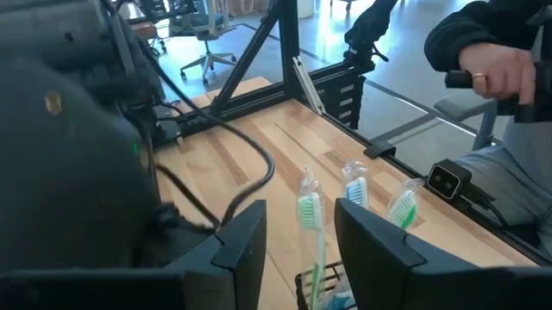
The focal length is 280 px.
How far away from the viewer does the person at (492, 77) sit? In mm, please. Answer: 397 millimetres
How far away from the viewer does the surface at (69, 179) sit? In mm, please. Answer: 103 millimetres
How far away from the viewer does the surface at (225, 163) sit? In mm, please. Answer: 550 millimetres
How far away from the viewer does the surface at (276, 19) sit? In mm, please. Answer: 599 millimetres
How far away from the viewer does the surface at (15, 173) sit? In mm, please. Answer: 91 millimetres
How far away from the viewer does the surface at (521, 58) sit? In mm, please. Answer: 385 millimetres
